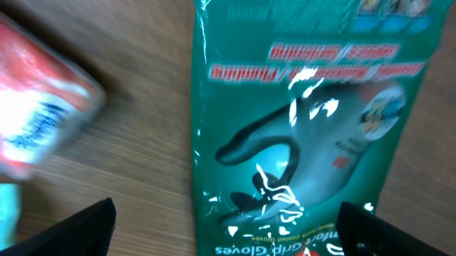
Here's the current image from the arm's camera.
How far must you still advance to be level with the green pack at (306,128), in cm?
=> 4.0 centimetres.
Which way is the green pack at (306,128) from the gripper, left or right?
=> Right.
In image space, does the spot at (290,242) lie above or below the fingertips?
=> Below.
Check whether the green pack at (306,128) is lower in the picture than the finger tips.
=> No.
